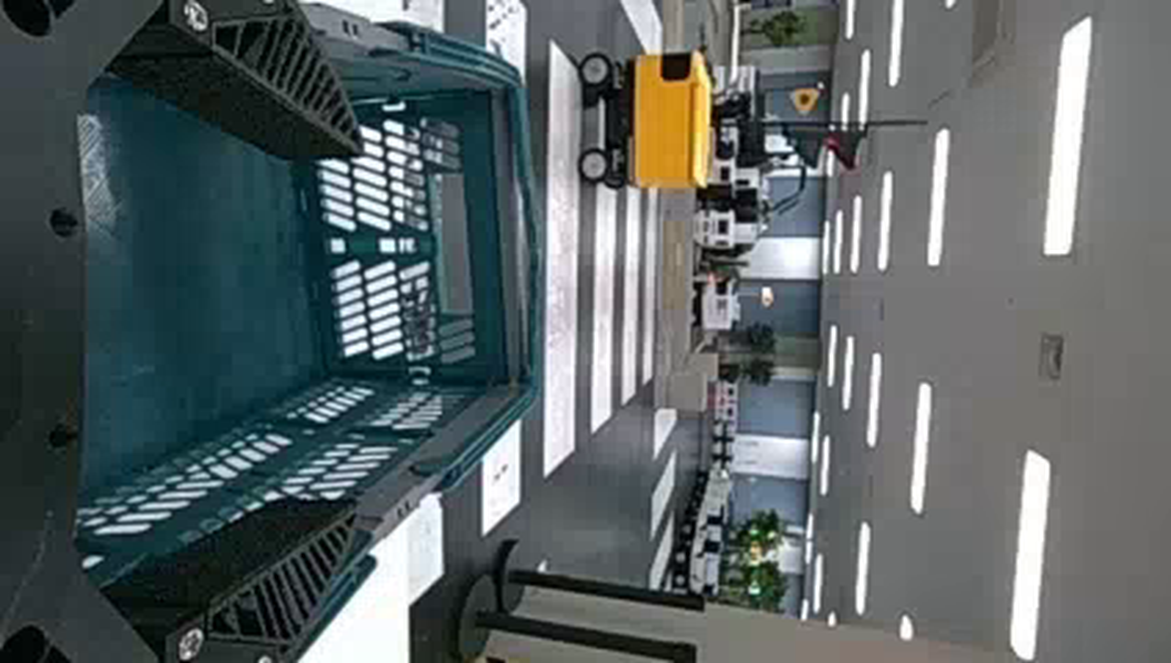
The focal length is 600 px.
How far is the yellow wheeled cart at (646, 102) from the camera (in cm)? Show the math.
True size ≈ 70.9 cm
Edge pixels: (646, 56), (646, 186)
Size in pixels = 186 - 56 = 130 px
Distance from the camera = focal length · true size / size in pixels = 600 · 70.9 / 130 = 327.2 cm
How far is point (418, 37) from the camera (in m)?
0.253
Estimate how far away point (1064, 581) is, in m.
3.127
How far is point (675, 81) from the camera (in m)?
3.297
